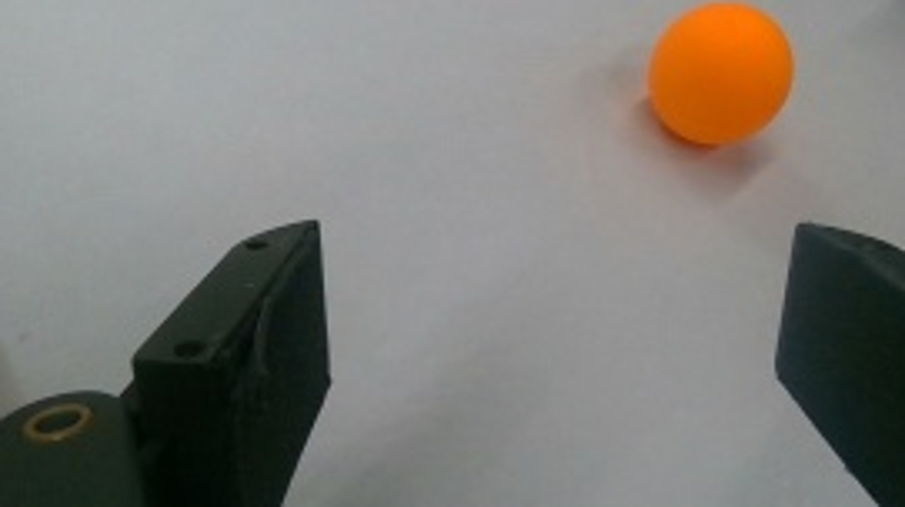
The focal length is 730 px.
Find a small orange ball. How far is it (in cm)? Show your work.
Location: (716, 71)
Edges: (646, 73), (793, 73)
Span in the image = 793 - 646 = 147 px
True span ~ 4.0 cm
Depth = focal length * true span / span in the image = 730 * 4.0 / 147 = 19.9 cm
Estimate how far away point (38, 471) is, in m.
0.060
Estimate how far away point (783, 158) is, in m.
0.229
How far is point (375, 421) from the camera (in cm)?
15.1
